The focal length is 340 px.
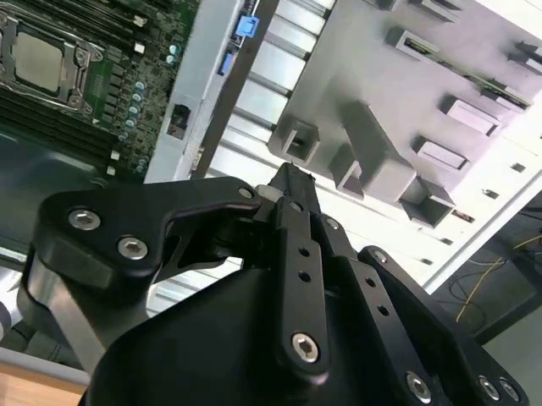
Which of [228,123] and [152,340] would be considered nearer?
[152,340]

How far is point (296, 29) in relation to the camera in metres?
0.310

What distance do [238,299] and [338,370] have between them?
0.026 metres

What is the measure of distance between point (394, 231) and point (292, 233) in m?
0.365

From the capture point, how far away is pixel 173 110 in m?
0.184

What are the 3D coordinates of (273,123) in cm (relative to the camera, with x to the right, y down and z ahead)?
(0.4, -8.3, 36.1)

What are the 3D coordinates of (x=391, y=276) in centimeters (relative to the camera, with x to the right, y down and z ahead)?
(4.0, 2.5, 10.9)

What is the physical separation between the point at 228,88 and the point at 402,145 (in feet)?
0.630

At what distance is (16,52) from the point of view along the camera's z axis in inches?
12.07

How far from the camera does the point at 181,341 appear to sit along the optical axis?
0.201 ft

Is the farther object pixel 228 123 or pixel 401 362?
pixel 228 123

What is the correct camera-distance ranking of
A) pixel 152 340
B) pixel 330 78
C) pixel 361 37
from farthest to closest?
pixel 330 78 → pixel 361 37 → pixel 152 340

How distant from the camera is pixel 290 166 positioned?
164 millimetres

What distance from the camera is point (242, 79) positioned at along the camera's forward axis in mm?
321

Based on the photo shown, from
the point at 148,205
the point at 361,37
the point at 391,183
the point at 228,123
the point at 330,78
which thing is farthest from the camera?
the point at 228,123

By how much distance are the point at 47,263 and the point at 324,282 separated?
0.076 metres

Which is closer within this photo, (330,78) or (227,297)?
(227,297)

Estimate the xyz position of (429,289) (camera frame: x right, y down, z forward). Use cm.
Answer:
(23.1, 12.8, 48.0)

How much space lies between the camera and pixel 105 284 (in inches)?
2.65

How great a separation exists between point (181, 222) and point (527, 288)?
196.1 cm

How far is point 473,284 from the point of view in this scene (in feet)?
5.114

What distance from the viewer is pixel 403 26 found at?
0.299 m

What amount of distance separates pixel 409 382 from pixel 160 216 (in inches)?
2.61
